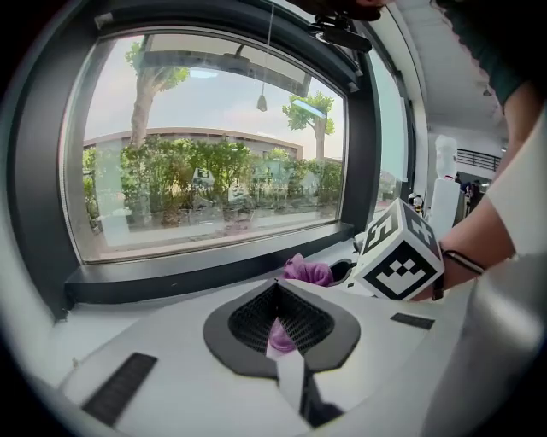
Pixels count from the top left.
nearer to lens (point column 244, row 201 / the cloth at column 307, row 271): cloth at column 307, row 271
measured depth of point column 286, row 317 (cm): 9
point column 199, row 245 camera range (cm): 27
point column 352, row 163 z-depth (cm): 48
